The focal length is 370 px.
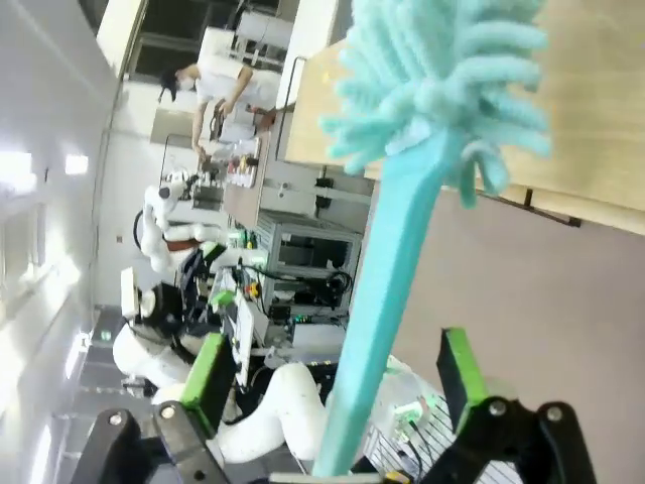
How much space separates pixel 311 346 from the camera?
2.630 m

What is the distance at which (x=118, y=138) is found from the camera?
5211 mm

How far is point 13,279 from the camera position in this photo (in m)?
2.231

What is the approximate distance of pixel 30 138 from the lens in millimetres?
2319

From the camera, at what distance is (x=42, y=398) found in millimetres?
2678

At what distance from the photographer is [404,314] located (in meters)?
0.846

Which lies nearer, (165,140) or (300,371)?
(300,371)

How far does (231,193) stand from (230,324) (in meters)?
1.067

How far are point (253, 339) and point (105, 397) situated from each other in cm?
282.4

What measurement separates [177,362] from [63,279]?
4.296 meters

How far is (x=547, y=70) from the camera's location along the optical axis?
0.647 feet

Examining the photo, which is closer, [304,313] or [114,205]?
[304,313]

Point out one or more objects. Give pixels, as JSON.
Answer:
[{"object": "long teal handle", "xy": [388, 283]}]

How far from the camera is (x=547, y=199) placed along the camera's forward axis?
372 mm

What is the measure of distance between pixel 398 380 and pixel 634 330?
695mm

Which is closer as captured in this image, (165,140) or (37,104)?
(37,104)

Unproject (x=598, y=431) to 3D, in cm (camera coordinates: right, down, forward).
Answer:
(41.2, 27.1, 38.3)

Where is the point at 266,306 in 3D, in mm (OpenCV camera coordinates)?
(-373, 373, 2374)
